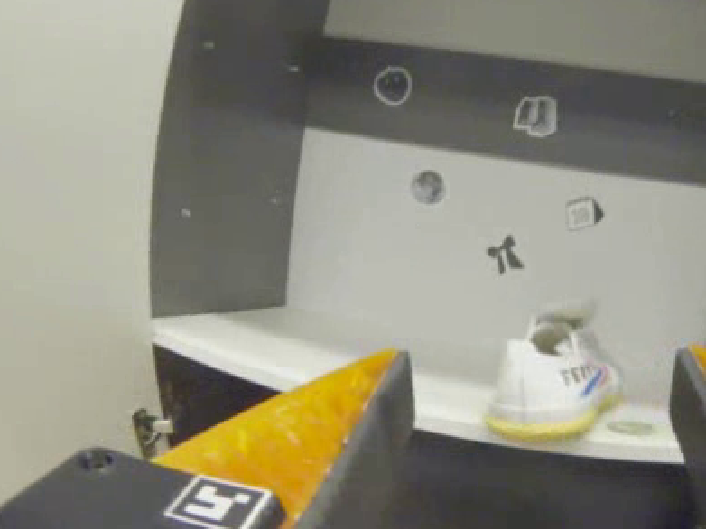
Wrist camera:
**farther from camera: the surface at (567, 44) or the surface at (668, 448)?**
the surface at (567, 44)

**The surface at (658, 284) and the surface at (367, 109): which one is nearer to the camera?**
the surface at (658, 284)

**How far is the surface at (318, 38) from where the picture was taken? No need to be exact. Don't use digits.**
sixty-two centimetres

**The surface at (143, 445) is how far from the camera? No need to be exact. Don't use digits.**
forty-five centimetres

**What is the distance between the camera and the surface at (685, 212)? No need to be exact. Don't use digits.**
fifty-one centimetres

